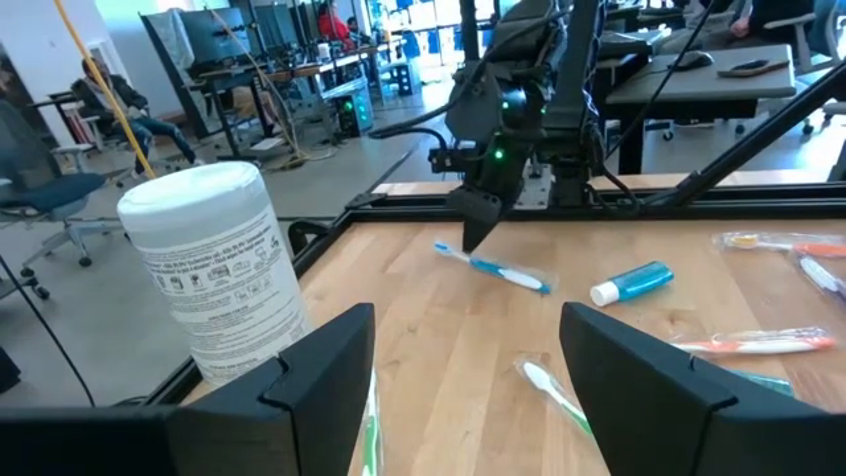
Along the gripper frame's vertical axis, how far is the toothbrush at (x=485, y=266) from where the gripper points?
Move the gripper 161 millimetres down.
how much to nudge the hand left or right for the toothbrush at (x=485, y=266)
About 64 millimetres right.
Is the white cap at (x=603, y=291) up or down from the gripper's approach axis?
Go down.
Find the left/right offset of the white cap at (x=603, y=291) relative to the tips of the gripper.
It comes to 175 millimetres right.
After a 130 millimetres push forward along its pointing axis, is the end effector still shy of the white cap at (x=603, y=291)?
yes
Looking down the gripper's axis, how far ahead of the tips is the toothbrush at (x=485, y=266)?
The toothbrush at (x=485, y=266): 408 millimetres.
